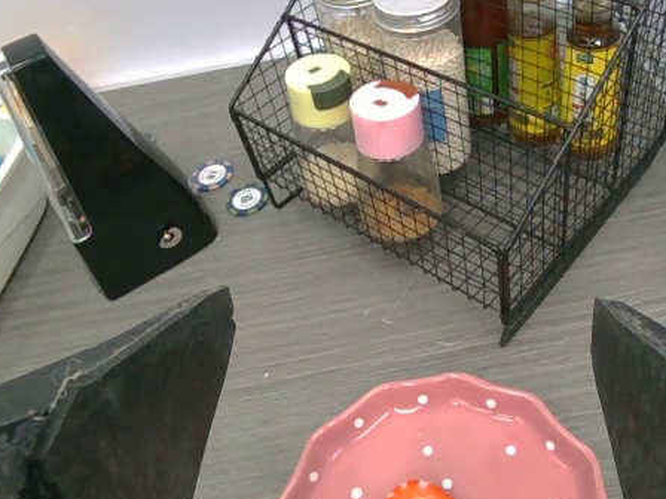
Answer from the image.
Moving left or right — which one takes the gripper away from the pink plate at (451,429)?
left
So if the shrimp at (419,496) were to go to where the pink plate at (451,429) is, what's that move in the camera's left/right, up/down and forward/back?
right by 0.8 inches, up by 1.1 inches and forward by 1.5 inches
